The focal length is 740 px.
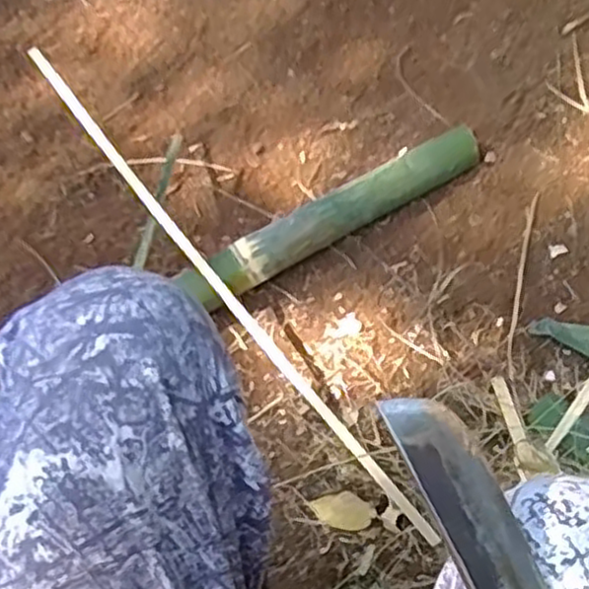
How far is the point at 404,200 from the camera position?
38.86 inches

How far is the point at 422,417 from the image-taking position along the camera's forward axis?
0.321m

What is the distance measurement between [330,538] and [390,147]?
1.870 ft

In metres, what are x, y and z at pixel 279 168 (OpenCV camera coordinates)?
(-0.013, -0.169, 1.098)

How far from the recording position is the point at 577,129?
100.2cm

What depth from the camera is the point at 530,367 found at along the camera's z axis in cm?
85.0

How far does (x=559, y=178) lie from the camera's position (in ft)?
3.182

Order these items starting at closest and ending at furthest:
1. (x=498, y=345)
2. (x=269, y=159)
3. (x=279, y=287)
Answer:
(x=498, y=345), (x=279, y=287), (x=269, y=159)

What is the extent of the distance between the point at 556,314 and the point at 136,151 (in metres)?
0.655

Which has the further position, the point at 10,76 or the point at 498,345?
the point at 10,76

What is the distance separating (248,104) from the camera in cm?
119.1

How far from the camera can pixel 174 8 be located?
52.06 inches

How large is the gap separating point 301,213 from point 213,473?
1.809 feet

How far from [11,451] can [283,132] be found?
0.787m

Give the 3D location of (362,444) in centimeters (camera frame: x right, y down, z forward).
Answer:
(7.6, 16.9, 81.9)

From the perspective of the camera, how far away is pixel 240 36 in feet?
4.142

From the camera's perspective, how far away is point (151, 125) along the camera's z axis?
1.188 m

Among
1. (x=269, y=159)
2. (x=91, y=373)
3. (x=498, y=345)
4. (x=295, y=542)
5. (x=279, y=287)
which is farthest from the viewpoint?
(x=269, y=159)

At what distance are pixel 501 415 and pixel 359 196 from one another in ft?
1.084

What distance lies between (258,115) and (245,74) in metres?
0.082

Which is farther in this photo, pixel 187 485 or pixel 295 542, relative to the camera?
pixel 295 542

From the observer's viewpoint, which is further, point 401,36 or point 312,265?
point 401,36

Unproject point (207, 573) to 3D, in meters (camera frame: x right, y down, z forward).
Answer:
(-0.053, 0.170, 0.443)
